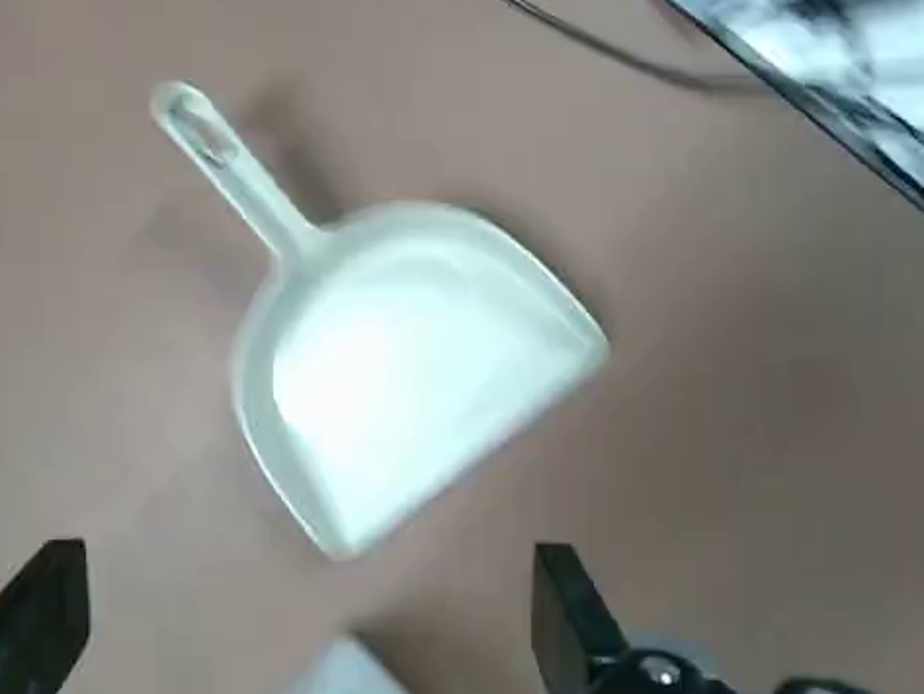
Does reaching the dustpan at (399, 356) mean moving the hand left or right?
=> Right
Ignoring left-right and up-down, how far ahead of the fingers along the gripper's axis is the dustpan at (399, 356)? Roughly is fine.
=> 36 centimeters
